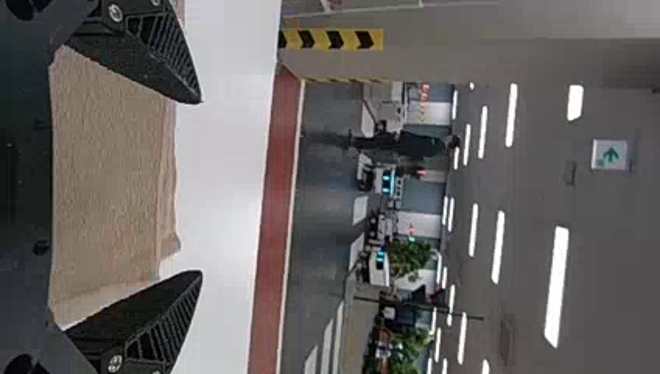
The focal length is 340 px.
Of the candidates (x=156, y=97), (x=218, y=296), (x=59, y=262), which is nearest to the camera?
(x=59, y=262)

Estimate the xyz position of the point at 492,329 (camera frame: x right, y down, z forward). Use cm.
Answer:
(273.5, 249.8, 582.5)

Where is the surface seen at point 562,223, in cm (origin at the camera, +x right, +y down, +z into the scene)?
(246.4, 41.1, 362.8)

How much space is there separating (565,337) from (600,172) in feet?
5.45

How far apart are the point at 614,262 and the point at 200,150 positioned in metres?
3.37

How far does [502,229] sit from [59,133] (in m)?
6.47

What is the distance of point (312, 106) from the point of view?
138.70 inches

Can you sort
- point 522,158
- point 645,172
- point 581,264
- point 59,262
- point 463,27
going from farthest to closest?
1. point 522,158
2. point 581,264
3. point 645,172
4. point 463,27
5. point 59,262

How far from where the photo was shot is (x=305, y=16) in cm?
211.2

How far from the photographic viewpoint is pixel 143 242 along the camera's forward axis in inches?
12.04

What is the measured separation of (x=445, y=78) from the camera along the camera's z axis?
2587mm

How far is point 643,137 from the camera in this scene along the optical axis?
2471mm

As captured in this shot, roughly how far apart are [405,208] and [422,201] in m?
0.65

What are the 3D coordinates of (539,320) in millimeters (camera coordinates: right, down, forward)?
(2431, 1601, 3986)

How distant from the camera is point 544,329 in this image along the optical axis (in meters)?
3.83

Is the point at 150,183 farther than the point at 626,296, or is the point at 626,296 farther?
the point at 626,296

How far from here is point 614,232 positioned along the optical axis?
2717 mm

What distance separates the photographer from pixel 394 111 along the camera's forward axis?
344.25 inches

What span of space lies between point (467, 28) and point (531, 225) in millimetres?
3554

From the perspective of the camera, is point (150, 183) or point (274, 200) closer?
point (150, 183)

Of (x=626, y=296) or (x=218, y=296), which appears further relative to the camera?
(x=626, y=296)

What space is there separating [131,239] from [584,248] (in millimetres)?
3843

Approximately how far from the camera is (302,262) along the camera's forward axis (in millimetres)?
3729
